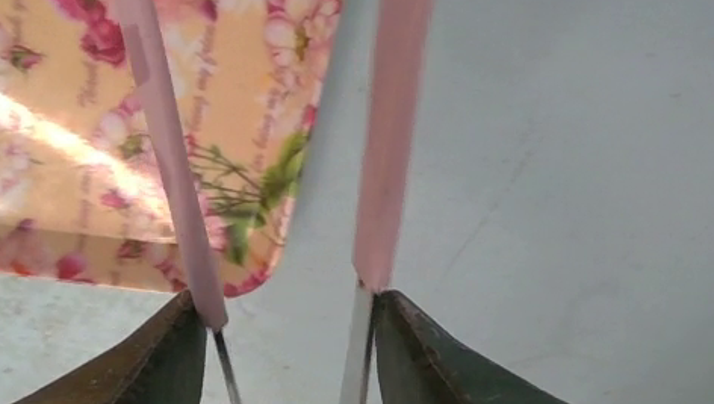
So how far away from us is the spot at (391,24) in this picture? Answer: Around 20.6 cm.
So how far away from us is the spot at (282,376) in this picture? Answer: Around 28.2 cm.
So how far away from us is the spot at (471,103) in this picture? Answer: Around 22.3 cm.
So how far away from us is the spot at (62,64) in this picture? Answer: Around 19.4 cm.
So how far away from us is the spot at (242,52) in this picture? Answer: Around 20.0 cm.
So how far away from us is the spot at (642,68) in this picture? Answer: Around 22.5 cm.
